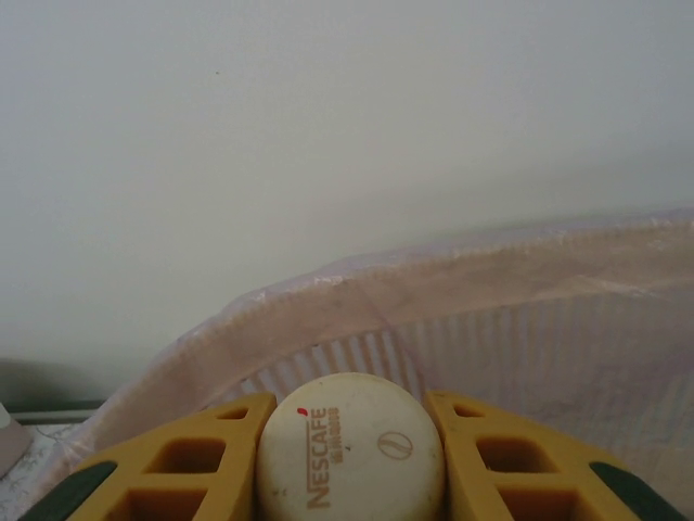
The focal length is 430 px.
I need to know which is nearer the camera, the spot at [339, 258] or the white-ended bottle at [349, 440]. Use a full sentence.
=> Looking at the spot at [339, 258] and the white-ended bottle at [349, 440], what sits nearer the lens is the white-ended bottle at [349, 440].
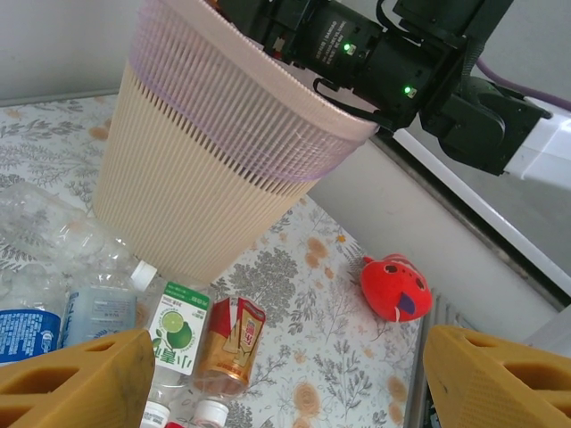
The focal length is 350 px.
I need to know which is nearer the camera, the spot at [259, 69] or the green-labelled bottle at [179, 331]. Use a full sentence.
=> Looking at the spot at [259, 69] and the green-labelled bottle at [179, 331], what sits nearer the lens is the spot at [259, 69].
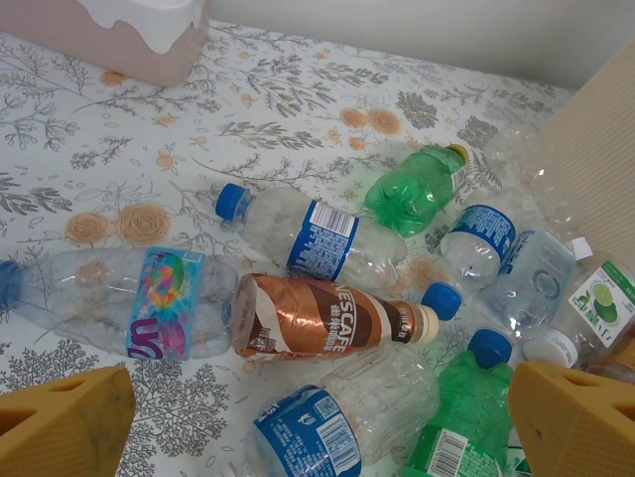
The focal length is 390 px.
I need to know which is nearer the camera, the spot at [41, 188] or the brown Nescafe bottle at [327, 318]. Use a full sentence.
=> Looking at the spot at [41, 188] and the brown Nescafe bottle at [327, 318], what sits nearer the lens is the brown Nescafe bottle at [327, 318].
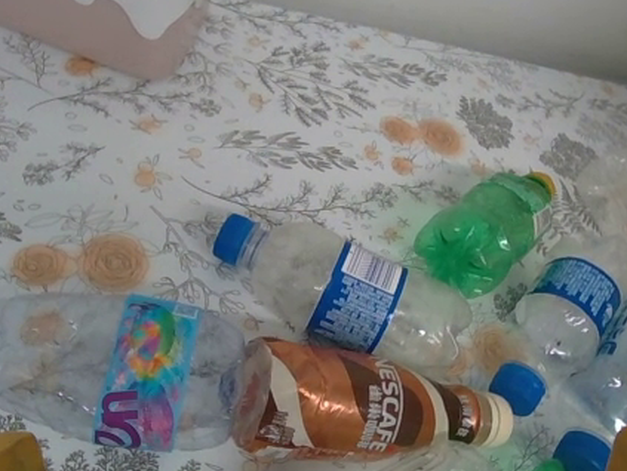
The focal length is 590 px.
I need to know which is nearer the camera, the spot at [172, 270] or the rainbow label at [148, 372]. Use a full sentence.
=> Looking at the spot at [172, 270] and the rainbow label at [148, 372], what sits nearer the lens is the rainbow label at [148, 372].
